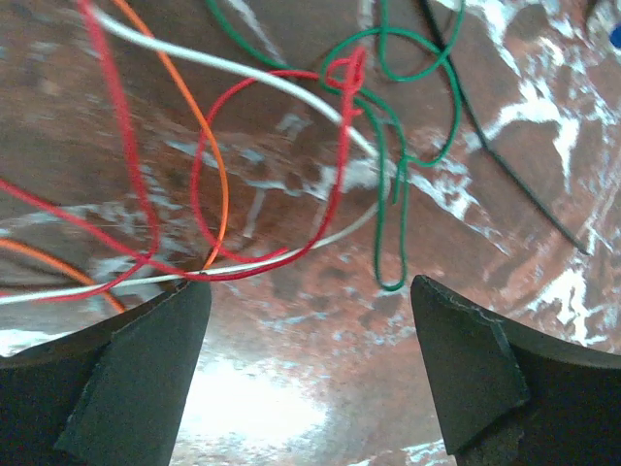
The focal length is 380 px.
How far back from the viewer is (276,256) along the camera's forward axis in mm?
159

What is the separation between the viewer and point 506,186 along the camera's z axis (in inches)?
7.82

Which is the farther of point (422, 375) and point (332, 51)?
point (422, 375)

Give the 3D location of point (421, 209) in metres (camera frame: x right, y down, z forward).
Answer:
(0.052, -0.012, 0.181)

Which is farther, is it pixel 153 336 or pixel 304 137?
pixel 304 137

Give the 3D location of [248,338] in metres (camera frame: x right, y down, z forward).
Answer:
(-0.027, 0.045, 0.164)

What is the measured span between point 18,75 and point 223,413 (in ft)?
0.48

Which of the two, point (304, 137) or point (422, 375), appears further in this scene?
point (422, 375)

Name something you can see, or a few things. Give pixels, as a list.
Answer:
- black strand (527, 191)
- wires (223, 180)

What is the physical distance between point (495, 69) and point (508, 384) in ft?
0.51

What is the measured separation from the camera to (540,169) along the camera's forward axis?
205 millimetres

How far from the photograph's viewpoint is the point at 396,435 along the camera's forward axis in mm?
213

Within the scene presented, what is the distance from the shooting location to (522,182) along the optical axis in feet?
0.66

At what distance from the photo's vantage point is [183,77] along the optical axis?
0.13 metres

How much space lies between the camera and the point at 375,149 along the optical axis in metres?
0.16

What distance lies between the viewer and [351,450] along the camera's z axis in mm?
203

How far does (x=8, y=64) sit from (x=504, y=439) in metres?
0.17

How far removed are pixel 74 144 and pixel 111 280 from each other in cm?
4.9
